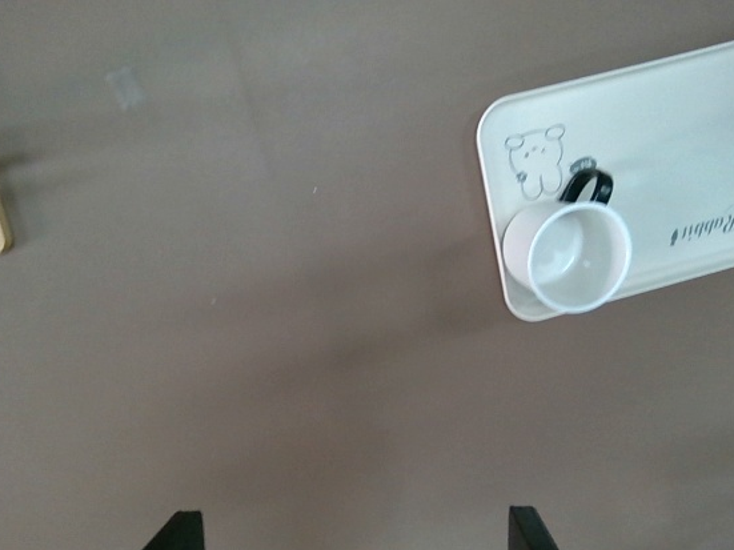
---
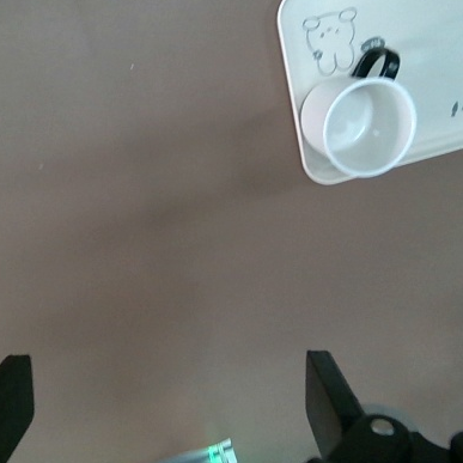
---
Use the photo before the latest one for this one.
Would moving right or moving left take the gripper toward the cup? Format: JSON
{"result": "right"}
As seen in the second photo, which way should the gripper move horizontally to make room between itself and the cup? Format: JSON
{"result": "left"}
